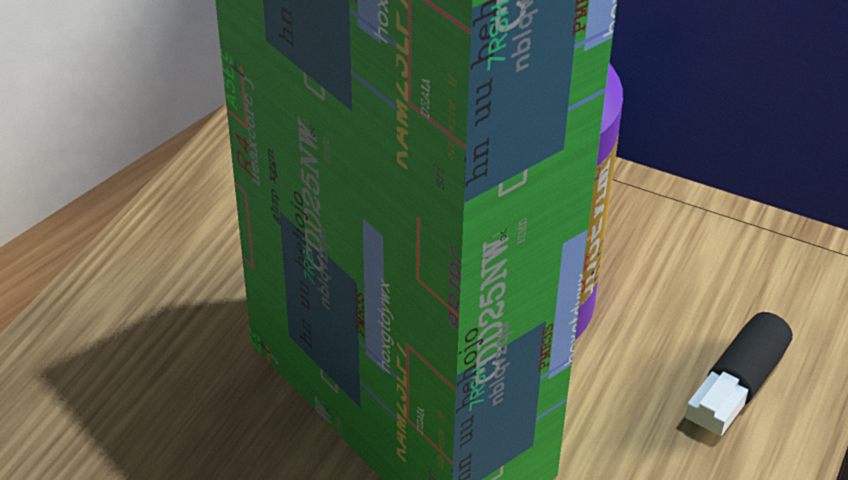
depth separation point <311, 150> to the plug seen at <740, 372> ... 68 millimetres
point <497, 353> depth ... 342 millimetres
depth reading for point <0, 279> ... 912 millimetres
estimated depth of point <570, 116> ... 306 millimetres
